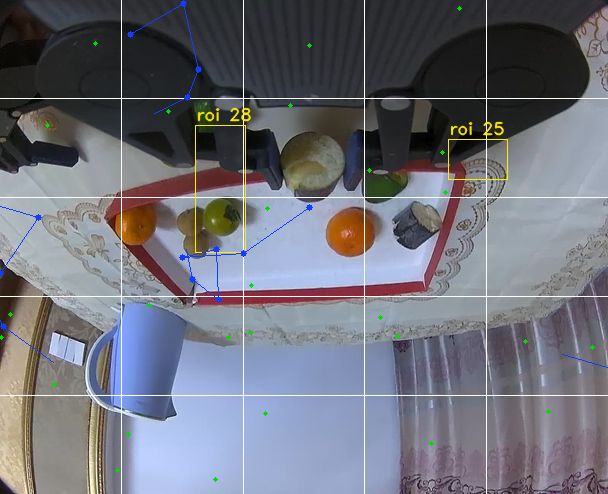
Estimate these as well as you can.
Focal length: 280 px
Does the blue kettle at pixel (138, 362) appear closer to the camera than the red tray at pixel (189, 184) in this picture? No.
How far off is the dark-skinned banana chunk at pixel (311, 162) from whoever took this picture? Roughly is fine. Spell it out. One hundred twenty-five millimetres.
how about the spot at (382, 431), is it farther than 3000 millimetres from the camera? No.
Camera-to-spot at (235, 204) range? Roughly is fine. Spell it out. Two hundred fifty-two millimetres.
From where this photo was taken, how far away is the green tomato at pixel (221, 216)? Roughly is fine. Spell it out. Two hundred thirty millimetres.
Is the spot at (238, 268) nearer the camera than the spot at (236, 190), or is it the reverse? The spot at (236, 190).
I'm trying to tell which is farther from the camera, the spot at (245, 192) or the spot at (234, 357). The spot at (234, 357).
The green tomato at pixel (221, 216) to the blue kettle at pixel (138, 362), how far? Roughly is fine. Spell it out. Four hundred six millimetres.
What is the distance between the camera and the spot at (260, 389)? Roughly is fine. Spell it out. One thousand thirty-eight millimetres.
